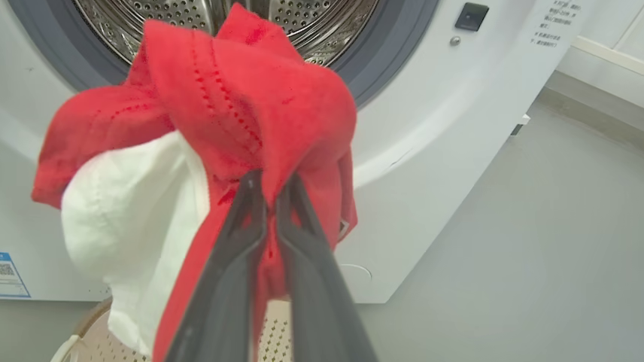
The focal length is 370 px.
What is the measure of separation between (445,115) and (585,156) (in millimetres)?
1142

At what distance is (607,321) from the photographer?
0.777 m

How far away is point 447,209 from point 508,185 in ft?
2.155

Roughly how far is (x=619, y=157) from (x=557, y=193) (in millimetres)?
448

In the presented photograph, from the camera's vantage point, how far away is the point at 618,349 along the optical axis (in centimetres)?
73.1

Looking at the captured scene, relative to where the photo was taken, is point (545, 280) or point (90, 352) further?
point (545, 280)

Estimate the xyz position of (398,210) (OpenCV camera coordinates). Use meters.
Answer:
(0.090, 0.035, 0.462)

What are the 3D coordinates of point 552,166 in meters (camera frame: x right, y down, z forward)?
(0.681, -0.044, 1.172)

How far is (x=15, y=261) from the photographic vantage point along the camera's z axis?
1.369 ft

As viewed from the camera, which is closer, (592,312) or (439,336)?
(439,336)

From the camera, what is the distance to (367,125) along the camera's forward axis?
0.389 metres

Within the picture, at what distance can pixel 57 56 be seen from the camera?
279mm

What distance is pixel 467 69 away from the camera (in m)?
0.358

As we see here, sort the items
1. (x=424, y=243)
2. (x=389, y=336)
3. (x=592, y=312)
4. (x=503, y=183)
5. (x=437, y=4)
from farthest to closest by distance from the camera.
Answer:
(x=503, y=183), (x=592, y=312), (x=389, y=336), (x=424, y=243), (x=437, y=4)

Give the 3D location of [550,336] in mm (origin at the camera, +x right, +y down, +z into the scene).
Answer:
(404, 277, 713)

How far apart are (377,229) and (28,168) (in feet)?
1.284

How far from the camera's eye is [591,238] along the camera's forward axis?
3.160 feet

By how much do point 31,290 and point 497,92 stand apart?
61.0 centimetres

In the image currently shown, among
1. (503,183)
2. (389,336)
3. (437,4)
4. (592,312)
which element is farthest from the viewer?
(503,183)

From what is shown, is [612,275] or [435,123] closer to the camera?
[435,123]

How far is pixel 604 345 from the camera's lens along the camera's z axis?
0.732m

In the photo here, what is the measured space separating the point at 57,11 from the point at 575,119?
1664 millimetres

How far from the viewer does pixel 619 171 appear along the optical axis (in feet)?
4.088
